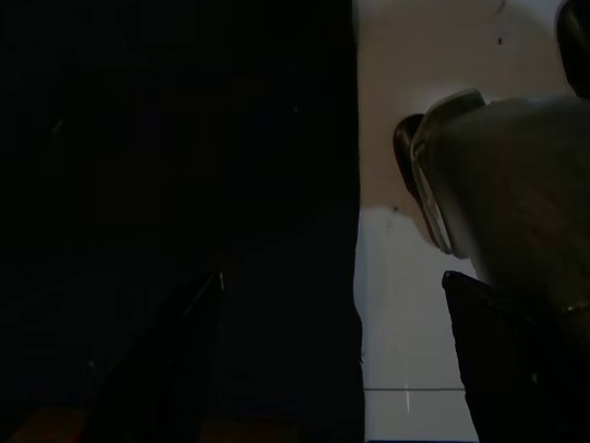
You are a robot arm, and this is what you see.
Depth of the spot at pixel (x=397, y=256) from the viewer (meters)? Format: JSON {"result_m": 0.538}
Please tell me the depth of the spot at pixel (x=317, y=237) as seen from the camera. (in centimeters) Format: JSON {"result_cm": 52.5}
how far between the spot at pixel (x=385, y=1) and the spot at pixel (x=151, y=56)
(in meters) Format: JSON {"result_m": 0.266}
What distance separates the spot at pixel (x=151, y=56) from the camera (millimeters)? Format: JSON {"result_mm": 481}
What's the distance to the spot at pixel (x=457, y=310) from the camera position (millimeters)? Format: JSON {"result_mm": 93}
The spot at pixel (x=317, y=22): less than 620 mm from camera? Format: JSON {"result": true}
